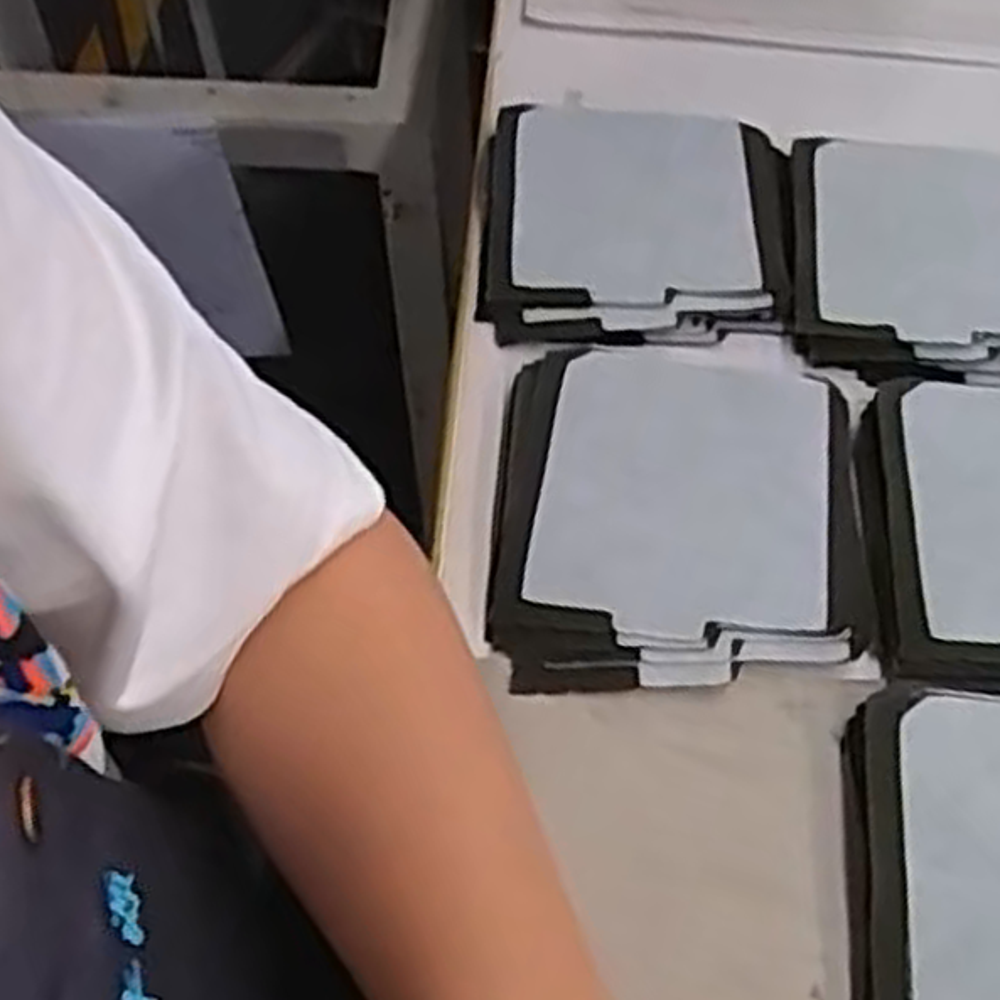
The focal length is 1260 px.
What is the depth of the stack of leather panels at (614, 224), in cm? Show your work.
Edge pixels: (482, 226), (788, 226)
Real span ~ 13.9 cm
Span in pixels = 788 - 482 = 306 px
Distance = focal length * real span / span in pixels = 1260 * 13.9 / 306 = 57.2 cm
